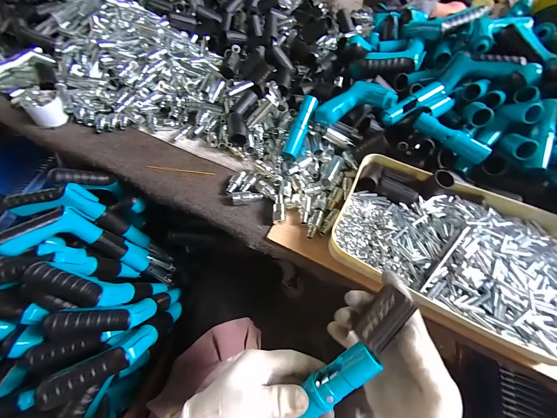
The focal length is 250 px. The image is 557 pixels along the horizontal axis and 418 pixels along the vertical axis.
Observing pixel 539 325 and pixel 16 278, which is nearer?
pixel 539 325

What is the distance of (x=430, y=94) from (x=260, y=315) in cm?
65.3

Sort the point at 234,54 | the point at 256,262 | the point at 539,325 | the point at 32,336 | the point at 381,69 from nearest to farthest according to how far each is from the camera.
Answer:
the point at 539,325 < the point at 32,336 < the point at 381,69 < the point at 234,54 < the point at 256,262

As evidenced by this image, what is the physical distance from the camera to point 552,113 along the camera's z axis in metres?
0.39

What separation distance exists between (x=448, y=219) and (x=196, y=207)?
402 millimetres

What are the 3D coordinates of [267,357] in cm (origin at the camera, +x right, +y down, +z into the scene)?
(-1.2, 16.1, 27.0)

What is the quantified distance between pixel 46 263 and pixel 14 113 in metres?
0.40

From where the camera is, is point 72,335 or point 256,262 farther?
point 256,262

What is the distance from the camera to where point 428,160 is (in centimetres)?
42.6

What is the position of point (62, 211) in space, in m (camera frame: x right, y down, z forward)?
(-0.374, 0.005, 0.432)

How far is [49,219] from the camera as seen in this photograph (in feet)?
1.41

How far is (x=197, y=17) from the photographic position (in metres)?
0.64

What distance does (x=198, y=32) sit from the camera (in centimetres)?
63.5

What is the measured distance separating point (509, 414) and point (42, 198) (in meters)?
0.95

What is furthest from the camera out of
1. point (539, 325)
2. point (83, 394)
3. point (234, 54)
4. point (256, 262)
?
point (256, 262)

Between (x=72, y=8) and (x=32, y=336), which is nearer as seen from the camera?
(x=32, y=336)

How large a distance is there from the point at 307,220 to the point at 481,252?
0.781ft

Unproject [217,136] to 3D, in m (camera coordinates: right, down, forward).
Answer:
(-0.129, -0.153, 0.524)

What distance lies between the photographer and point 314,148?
480 mm

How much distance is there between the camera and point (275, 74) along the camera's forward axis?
563mm

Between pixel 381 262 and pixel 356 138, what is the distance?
259 millimetres

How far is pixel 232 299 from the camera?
645 mm

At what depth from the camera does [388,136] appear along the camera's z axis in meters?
0.47
